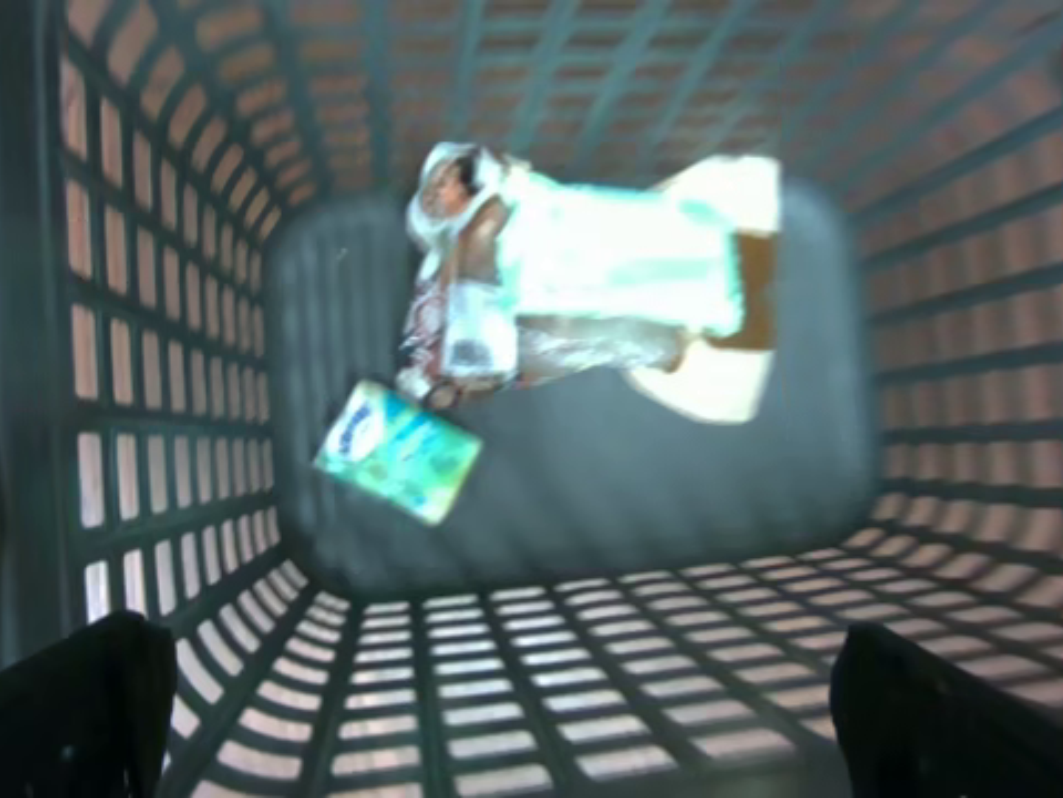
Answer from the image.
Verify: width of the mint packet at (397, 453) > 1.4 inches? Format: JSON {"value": true}
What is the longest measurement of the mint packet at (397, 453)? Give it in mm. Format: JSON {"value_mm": 74}
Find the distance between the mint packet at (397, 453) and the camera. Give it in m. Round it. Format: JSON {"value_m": 0.38}
